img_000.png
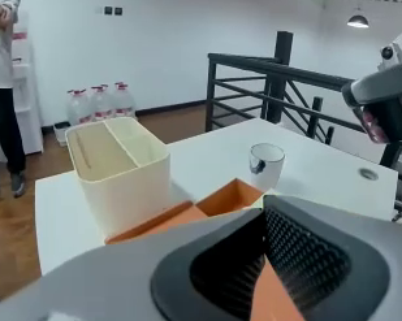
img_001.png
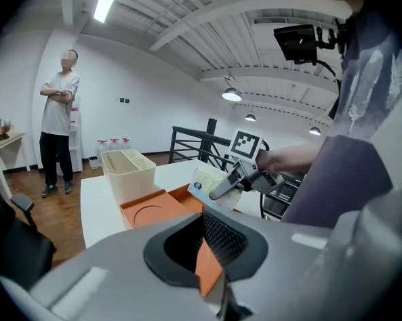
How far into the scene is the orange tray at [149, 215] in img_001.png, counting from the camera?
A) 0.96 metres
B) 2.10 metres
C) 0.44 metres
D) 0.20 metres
D
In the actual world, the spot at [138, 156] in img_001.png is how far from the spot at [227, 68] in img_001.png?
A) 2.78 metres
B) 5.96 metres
A
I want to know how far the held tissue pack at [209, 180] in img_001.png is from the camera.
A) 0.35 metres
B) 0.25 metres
B
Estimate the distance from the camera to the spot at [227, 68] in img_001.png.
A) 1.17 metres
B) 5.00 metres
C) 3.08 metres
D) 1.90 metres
D
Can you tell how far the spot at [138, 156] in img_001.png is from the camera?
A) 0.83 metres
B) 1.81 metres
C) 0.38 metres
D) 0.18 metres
C
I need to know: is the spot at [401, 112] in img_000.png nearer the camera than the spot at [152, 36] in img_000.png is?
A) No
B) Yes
B
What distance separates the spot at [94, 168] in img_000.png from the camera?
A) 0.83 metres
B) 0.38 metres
B
